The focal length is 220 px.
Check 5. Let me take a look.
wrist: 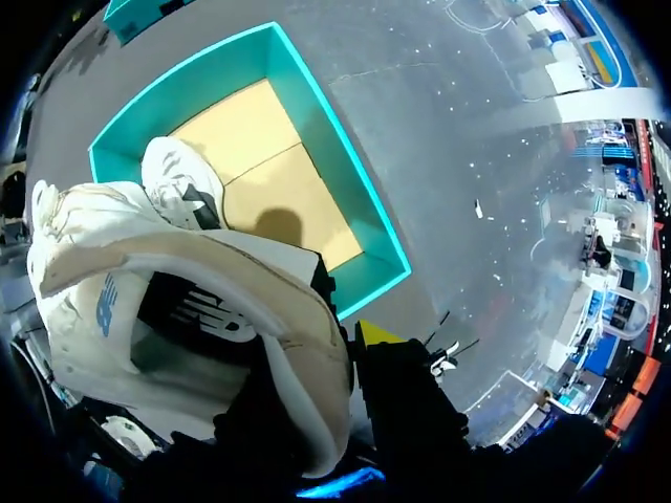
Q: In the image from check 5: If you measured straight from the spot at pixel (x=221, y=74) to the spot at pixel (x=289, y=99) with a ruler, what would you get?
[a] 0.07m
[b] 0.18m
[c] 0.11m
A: [c]
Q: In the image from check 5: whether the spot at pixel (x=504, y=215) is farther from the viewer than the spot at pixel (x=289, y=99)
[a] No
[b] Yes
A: [b]
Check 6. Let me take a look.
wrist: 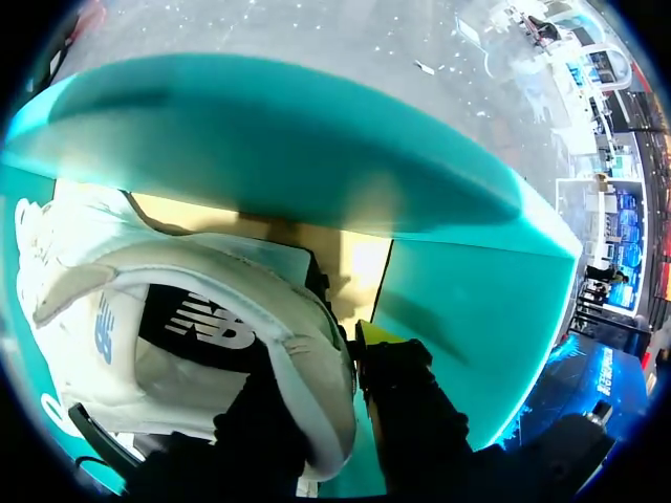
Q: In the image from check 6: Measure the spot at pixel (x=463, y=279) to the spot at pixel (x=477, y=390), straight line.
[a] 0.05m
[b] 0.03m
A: [a]
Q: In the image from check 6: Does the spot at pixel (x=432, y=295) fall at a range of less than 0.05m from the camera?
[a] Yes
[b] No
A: [b]
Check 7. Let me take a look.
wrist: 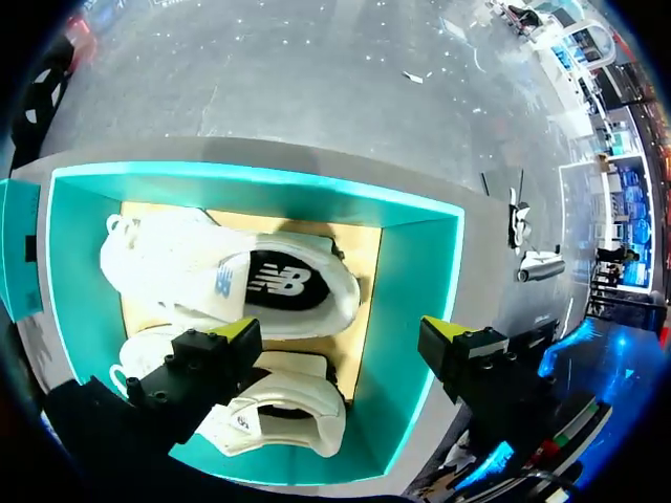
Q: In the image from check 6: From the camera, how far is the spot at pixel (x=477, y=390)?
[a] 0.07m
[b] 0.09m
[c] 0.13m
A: [a]
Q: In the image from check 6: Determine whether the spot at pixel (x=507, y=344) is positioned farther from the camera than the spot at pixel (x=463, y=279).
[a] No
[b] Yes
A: [a]
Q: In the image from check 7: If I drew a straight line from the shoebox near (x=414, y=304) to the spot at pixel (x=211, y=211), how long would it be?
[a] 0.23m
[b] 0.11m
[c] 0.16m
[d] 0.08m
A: [a]
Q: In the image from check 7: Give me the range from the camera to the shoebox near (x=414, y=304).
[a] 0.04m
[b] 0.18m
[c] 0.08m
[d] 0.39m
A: [b]
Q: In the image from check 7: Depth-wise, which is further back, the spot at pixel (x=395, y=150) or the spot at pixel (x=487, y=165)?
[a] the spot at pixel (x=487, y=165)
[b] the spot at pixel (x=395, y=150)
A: [a]
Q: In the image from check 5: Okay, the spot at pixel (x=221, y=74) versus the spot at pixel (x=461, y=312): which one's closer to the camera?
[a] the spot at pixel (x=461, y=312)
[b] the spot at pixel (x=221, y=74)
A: [b]
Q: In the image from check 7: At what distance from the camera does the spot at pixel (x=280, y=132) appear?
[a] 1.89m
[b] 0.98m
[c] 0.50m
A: [b]
